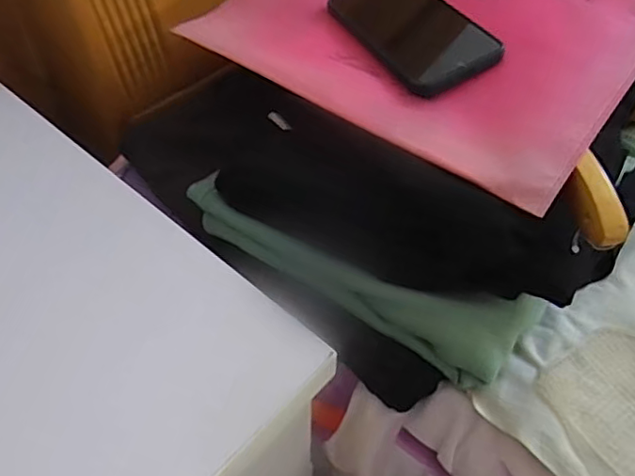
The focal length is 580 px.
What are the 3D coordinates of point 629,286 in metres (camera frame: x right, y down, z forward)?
(0.253, 0.039, 0.469)

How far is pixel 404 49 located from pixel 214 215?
19.8cm

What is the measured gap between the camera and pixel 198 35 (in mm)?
456

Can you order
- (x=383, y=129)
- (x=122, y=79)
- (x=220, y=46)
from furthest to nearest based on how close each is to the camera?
(x=122, y=79) → (x=220, y=46) → (x=383, y=129)

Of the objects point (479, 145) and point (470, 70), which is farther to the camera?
point (470, 70)

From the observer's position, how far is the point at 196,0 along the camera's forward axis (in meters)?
0.552

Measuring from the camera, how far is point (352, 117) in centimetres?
39.5

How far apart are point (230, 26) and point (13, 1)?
0.209m

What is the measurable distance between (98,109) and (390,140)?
31.3cm

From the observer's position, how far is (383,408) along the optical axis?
1.393ft

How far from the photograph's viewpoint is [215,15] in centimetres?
48.8

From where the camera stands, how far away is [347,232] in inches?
16.21

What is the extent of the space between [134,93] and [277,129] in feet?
0.581

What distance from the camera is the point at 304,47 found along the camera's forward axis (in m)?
0.461

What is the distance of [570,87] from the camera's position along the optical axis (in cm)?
39.9

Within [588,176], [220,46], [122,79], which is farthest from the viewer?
[122,79]

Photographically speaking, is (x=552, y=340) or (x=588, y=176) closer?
(x=588, y=176)

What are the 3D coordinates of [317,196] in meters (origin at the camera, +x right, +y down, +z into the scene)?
(0.000, -0.030, 0.414)

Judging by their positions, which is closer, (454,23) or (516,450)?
(516,450)

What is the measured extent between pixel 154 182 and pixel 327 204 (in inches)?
6.96

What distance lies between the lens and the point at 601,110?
0.380 m

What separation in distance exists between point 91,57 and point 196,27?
11.1 centimetres

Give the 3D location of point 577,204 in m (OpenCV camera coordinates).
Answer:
(0.159, -0.021, 0.355)
